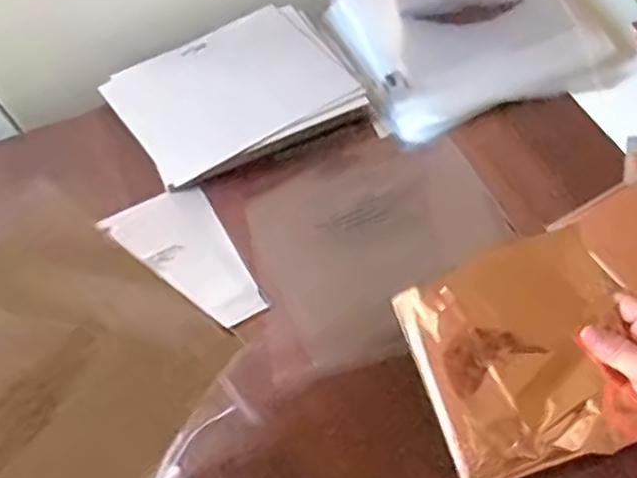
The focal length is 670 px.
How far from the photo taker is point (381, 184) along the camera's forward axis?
619 millimetres

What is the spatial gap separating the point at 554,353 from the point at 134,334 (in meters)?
0.267

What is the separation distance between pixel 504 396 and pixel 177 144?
0.393 meters

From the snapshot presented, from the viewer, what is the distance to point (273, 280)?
0.574m

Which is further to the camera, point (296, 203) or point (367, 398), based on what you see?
point (296, 203)

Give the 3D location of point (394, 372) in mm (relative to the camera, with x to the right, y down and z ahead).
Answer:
(59, 104, 516)

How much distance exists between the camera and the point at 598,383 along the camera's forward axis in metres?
0.411

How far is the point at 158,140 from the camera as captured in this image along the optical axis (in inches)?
26.30

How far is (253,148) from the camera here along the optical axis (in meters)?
0.653

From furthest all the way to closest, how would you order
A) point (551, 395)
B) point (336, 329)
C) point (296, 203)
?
1. point (296, 203)
2. point (336, 329)
3. point (551, 395)

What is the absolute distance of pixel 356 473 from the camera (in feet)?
1.654

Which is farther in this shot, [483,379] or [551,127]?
[551,127]

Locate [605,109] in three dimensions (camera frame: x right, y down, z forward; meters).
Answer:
(0.283, -0.130, 0.633)

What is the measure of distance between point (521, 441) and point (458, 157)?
29.4 centimetres

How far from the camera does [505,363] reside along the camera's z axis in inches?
16.85

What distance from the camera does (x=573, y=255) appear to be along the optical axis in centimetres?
44.4

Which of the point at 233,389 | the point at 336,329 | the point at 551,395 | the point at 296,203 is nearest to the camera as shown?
the point at 551,395

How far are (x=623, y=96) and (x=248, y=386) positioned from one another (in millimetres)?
449

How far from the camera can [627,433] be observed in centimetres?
39.3

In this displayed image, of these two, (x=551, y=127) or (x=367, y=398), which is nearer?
(x=367, y=398)

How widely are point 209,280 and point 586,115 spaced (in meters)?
0.382

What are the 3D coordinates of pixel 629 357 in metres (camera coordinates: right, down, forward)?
(0.198, 0.076, 0.398)

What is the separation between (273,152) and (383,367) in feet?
0.824
